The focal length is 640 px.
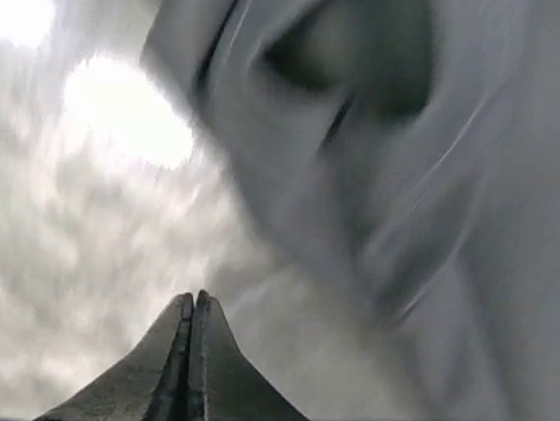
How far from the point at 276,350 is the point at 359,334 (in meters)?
0.021

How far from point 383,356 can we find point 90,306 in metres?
0.076

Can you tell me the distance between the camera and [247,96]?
127 millimetres

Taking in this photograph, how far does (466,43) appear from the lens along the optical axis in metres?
0.132

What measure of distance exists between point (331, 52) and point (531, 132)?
47mm

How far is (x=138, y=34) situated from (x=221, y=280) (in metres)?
0.062

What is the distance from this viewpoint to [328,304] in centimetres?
15.8

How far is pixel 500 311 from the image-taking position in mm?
154

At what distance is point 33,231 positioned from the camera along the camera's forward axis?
0.159 metres

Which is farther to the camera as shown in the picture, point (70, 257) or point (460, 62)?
point (70, 257)

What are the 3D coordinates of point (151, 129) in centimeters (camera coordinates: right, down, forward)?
(-3.1, -1.9, 15.0)

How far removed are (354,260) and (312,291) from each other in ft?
0.051

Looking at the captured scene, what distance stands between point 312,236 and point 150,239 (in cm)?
4.1

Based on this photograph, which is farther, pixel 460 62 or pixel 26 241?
pixel 26 241

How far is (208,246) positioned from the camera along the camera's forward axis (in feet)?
0.515

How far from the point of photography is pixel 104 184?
155mm

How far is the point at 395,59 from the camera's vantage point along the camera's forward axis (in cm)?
13.4

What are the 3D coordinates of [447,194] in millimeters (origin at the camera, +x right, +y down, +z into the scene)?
(36, -3, 143)

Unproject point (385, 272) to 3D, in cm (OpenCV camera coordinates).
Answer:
(2.4, 1.4, 14.8)

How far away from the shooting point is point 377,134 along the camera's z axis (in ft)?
0.441
